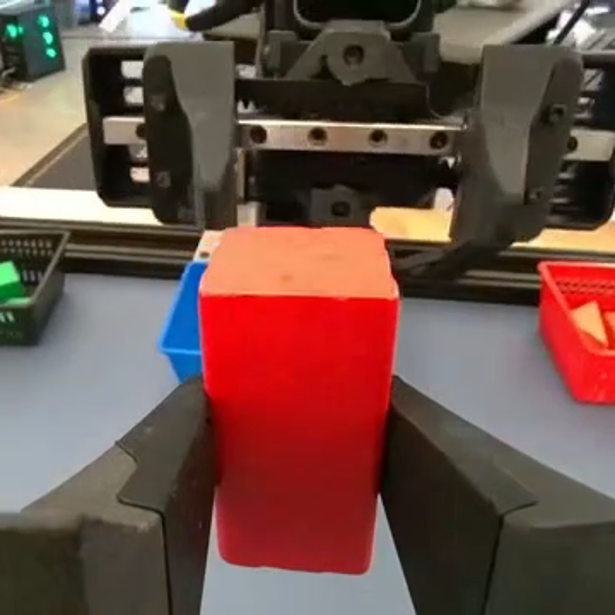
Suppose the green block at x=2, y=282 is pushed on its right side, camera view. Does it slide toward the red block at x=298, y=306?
no
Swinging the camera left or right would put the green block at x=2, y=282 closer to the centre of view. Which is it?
left
